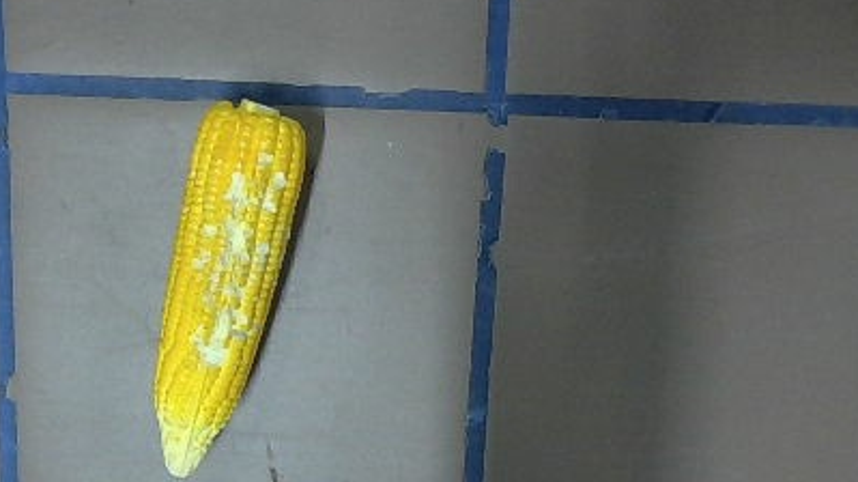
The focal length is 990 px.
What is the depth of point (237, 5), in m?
0.47
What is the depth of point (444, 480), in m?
0.51
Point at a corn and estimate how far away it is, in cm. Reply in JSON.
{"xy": [248, 153], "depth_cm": 43.8}
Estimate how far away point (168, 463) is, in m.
0.49
